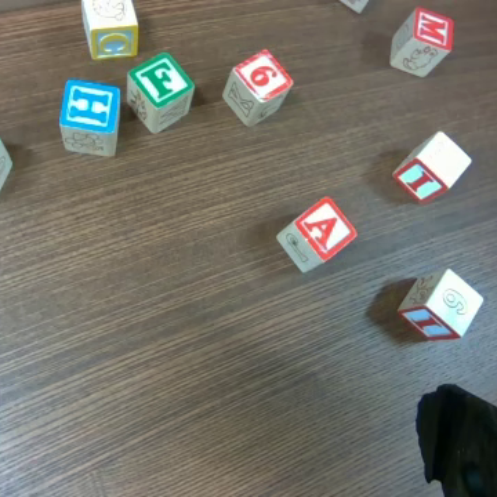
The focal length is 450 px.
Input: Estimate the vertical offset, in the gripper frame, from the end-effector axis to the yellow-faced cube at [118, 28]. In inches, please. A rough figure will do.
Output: 3 in up.
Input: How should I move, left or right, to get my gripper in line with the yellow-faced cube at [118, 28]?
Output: Left.
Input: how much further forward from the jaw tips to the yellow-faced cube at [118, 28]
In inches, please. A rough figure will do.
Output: ~9 in.
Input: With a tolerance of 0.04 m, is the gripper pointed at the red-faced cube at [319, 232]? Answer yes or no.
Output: No.
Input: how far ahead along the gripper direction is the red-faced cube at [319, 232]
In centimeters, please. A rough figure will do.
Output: ~16 cm.
